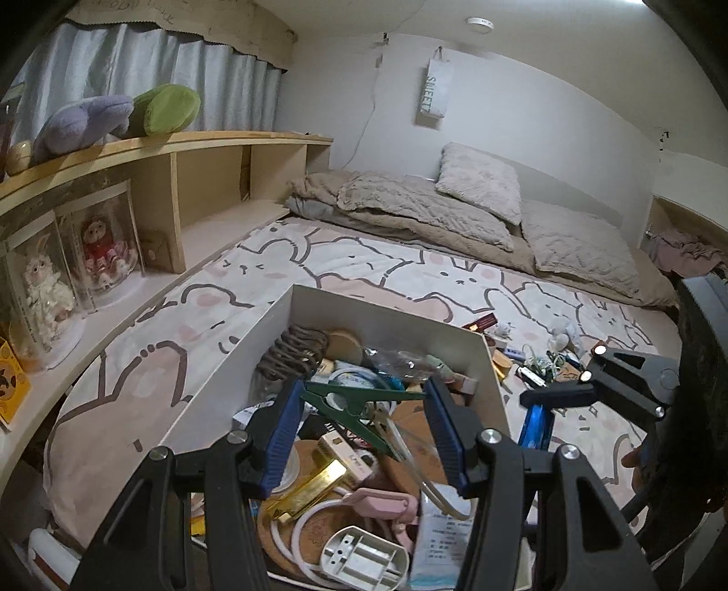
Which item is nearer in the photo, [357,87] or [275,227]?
[275,227]

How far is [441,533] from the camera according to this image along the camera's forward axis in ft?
0.53

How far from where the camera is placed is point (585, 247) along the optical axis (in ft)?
2.86

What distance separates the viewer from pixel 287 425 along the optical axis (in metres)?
0.09

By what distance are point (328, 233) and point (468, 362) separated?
0.63 m

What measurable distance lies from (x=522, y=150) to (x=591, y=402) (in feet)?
4.57

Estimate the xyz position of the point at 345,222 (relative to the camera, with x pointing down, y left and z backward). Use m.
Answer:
(-0.311, 0.056, -0.938)

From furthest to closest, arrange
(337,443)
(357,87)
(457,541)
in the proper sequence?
(357,87) > (337,443) > (457,541)

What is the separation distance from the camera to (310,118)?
3.733 ft

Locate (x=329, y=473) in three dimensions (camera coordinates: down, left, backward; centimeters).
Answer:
(13.5, 2.7, -20.6)

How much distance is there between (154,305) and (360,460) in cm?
42.1

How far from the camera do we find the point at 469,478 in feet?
0.21

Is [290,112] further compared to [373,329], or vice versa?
[290,112]

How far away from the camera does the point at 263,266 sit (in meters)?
0.61

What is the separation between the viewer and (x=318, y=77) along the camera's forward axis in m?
1.01

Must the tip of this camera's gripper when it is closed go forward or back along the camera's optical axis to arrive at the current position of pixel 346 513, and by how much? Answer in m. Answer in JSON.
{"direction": "forward", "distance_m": 0.055}

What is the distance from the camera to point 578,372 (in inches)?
16.62

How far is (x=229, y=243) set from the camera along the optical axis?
63.2 centimetres

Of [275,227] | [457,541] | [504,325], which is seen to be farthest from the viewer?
[275,227]

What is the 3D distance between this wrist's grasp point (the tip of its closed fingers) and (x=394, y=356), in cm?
19.0

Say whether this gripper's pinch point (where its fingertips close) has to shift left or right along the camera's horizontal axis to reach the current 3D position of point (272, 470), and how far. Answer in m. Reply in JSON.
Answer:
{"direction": "left", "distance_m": 0.026}

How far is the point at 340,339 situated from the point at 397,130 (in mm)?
1191

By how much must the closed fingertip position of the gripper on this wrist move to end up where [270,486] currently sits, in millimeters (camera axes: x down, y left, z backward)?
(16, 26, 63)

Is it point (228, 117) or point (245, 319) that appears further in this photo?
point (228, 117)

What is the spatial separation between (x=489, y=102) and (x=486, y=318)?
3.837ft

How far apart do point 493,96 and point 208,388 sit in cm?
149.7

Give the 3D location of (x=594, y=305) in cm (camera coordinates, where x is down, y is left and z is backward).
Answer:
(-2.5, -85.2, -75.7)
